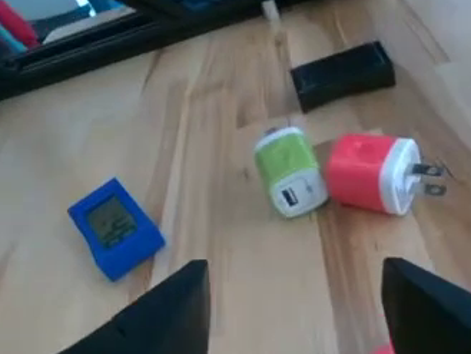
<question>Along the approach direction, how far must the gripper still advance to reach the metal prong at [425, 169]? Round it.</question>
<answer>9 cm forward.</answer>
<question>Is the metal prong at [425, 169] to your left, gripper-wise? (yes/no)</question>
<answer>no</answer>
